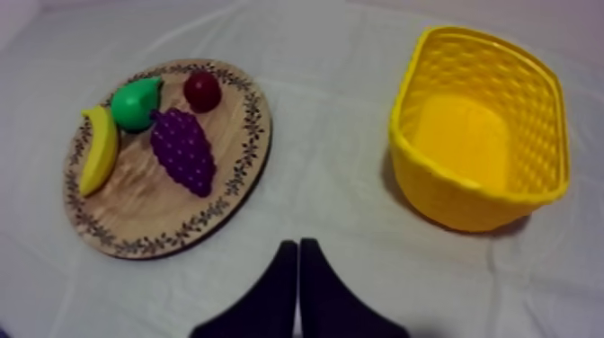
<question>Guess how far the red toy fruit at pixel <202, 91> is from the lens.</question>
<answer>about 42.4 cm</answer>
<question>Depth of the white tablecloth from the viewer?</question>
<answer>about 48.0 cm</answer>
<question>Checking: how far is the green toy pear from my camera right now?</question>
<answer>about 41.2 cm</answer>
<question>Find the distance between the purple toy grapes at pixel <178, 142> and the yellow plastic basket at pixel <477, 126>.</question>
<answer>about 37.2 cm</answer>
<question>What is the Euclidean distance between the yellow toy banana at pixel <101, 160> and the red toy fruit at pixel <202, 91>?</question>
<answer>about 16.1 cm</answer>
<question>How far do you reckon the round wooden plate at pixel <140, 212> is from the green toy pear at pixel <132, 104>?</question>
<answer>about 14.5 cm</answer>
